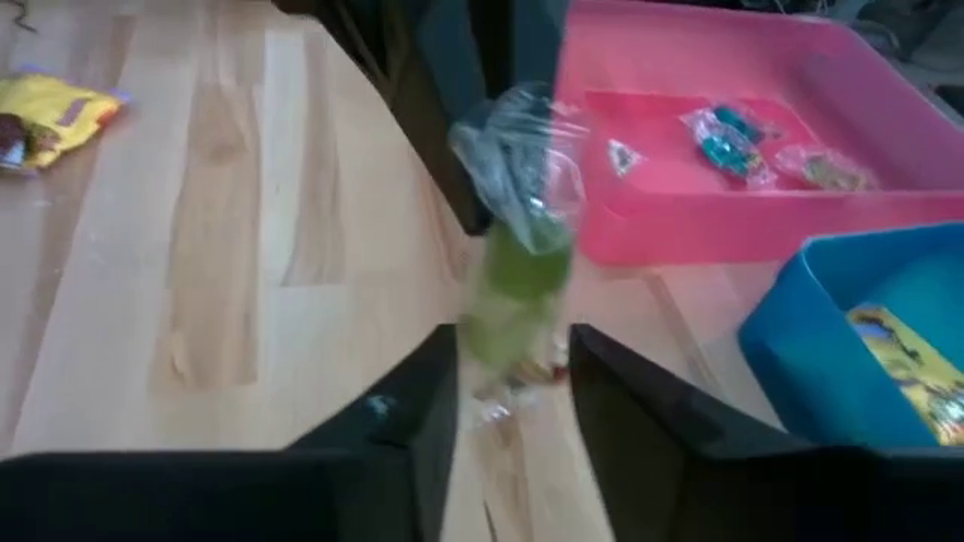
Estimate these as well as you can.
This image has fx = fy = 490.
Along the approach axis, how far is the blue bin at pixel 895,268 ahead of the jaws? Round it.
6 inches
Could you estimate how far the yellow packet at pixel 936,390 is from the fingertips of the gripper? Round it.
8 inches
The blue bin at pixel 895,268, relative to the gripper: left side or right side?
right
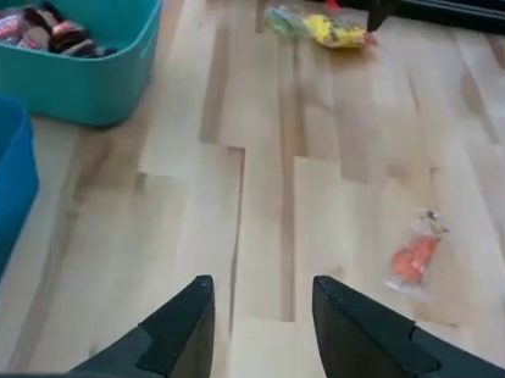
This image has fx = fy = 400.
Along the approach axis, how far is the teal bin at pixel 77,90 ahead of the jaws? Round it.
8 inches
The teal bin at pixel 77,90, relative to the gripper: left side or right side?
left
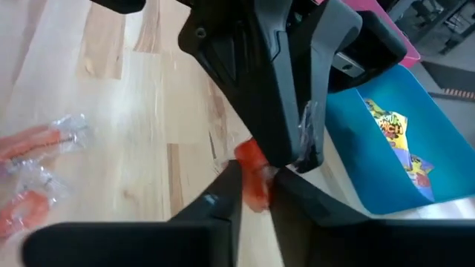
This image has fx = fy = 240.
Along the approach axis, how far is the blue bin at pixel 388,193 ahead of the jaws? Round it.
4 inches
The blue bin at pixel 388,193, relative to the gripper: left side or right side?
right
